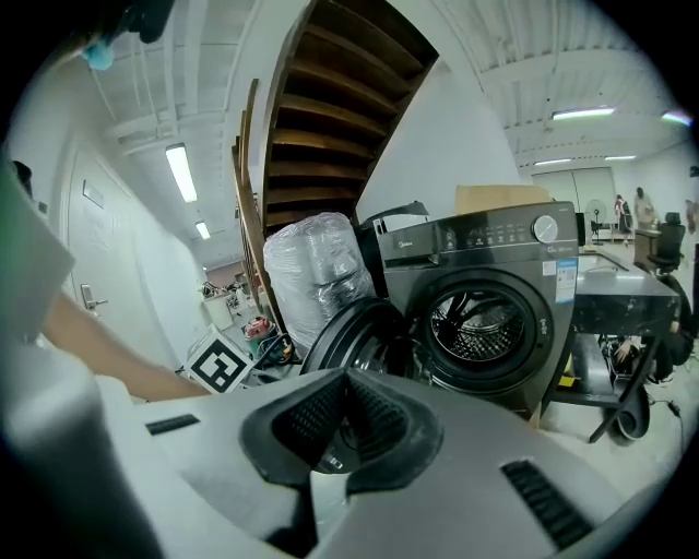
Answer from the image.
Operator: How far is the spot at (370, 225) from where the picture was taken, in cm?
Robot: Somewhere near 143.1 cm.
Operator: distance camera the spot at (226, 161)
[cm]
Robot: It's 156.5 cm away.
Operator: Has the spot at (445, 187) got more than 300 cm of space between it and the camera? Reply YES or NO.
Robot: NO
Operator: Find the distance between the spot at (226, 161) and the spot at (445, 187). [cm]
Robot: Somewhere around 263.3 cm.
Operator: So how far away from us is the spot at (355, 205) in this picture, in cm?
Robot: 211.5 cm, roughly.
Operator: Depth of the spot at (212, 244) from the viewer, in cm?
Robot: Roughly 377.8 cm.
